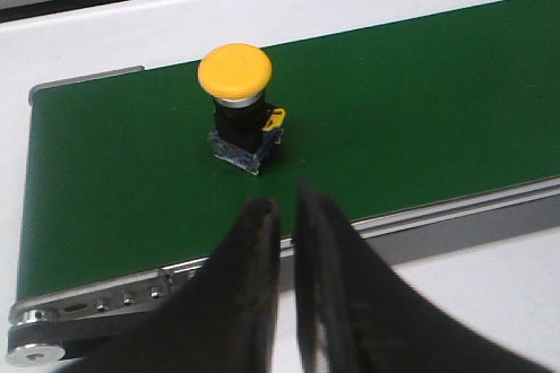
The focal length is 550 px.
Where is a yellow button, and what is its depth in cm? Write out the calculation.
Position in the image: (234, 72)
Opposite edges: (198, 72), (270, 72)
Apparent size = 270 - 198 = 72 px
Actual size ~ 3.7 cm
Depth = focal length * actual size / apparent size = 550 * 3.7 / 72 = 28.3 cm
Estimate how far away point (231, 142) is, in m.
0.319
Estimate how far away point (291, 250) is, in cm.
31.5
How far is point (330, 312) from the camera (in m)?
0.078
